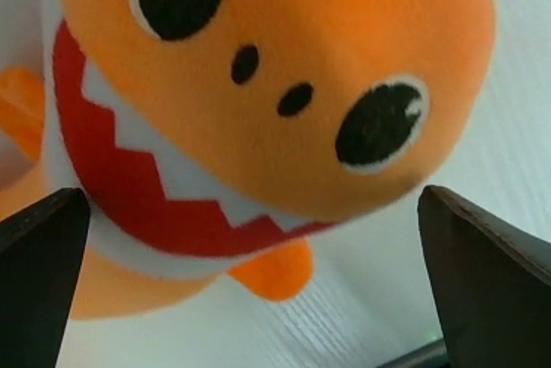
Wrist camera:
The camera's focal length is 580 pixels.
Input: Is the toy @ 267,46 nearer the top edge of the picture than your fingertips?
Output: Yes.
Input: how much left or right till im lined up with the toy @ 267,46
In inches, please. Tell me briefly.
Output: Probably 0.1 in right.
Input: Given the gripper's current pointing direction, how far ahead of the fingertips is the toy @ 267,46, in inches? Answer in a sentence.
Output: That'd be 0.2 in.
